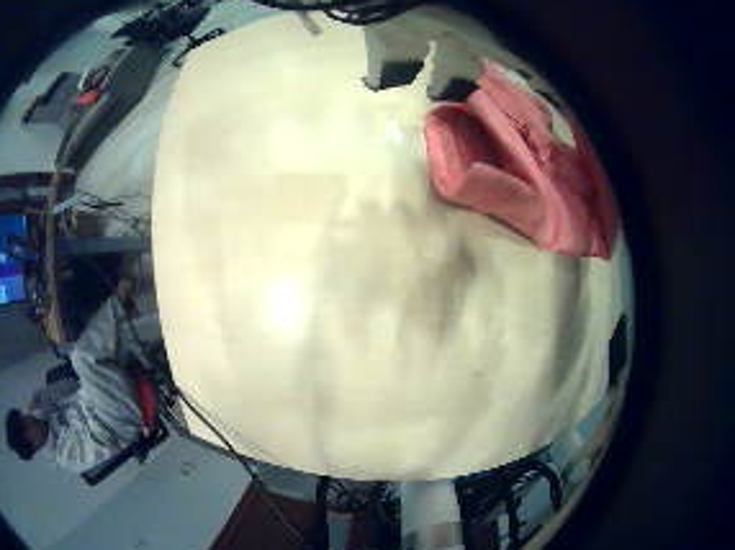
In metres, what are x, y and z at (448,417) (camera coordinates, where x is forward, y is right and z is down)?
(0.186, 0.106, 0.149)

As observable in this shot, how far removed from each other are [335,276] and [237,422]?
23.6 centimetres

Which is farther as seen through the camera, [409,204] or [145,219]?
[145,219]

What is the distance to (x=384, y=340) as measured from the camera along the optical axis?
0.571 feet

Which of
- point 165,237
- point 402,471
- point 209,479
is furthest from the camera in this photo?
point 209,479

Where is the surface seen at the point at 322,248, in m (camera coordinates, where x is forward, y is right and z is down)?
(0.166, -0.037, -0.024)

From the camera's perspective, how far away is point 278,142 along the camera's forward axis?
0.520 ft

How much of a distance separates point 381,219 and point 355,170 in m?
0.048

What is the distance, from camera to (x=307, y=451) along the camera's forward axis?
0.573ft

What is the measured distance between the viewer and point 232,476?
647mm

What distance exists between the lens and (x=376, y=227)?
169mm

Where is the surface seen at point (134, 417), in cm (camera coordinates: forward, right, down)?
(25.0, -96.2, 62.1)

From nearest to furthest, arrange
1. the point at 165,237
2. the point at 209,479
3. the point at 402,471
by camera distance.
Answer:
the point at 165,237, the point at 402,471, the point at 209,479

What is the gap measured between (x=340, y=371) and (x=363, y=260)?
0.349 ft

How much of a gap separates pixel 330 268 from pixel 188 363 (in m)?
0.226

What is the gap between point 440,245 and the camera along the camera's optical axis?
0.573 feet

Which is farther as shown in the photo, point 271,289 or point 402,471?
point 402,471

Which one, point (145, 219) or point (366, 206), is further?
point (145, 219)

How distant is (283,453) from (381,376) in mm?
182

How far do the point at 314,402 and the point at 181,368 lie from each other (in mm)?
198

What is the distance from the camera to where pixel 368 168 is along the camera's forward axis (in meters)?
0.167

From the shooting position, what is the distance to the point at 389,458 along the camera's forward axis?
184 mm

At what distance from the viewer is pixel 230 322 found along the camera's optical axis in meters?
0.160
